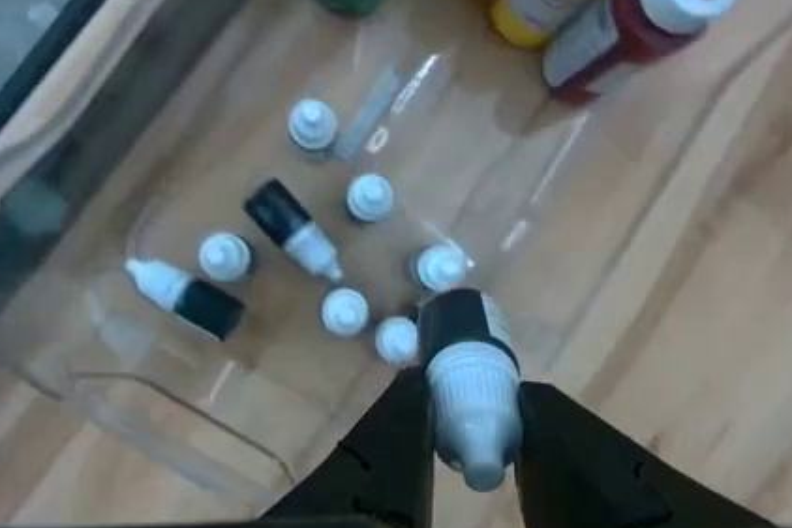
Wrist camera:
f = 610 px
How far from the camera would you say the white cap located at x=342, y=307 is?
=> 23.3 cm
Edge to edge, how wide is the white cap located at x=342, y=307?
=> 1.8 cm
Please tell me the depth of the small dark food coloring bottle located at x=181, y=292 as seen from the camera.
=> 24.1 cm
